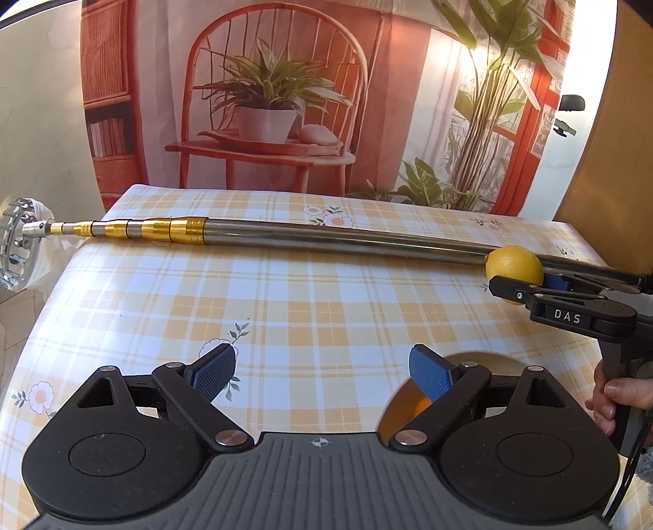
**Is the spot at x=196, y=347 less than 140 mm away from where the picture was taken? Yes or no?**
No.

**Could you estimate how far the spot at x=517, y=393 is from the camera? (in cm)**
7.1

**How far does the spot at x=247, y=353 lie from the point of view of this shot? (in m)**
0.220

